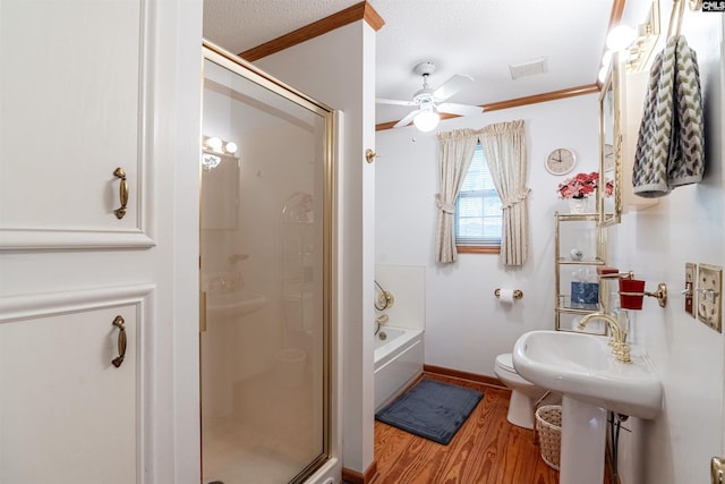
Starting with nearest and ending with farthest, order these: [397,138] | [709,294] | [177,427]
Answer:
[709,294] < [177,427] < [397,138]

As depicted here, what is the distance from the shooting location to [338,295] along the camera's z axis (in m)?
1.77

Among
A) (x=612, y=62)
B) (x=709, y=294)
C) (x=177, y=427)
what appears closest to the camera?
(x=709, y=294)

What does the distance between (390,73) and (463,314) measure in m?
2.08

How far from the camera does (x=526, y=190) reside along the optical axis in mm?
2768

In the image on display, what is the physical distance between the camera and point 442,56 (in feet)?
7.15

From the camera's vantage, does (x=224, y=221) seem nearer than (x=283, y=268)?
Yes

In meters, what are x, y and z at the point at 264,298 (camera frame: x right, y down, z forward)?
(-0.45, 0.26, 1.55)

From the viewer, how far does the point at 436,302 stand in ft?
10.4

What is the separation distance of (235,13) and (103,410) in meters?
1.89

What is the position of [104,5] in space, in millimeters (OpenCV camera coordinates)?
(-577, -530, 758)

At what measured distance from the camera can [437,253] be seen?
310 cm

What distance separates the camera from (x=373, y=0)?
1.70 metres

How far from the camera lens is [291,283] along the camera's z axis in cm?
167

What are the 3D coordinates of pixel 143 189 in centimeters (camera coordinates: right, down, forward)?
(-53, -13, 82)

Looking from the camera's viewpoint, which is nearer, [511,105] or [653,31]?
[653,31]

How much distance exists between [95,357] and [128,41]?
73cm

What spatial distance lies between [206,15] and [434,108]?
1.44 m

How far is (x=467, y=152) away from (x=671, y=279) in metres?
2.17

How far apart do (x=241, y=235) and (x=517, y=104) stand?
2.53m

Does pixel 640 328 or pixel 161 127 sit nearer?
pixel 161 127

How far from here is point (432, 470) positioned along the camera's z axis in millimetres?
1862

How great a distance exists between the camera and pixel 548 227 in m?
2.72
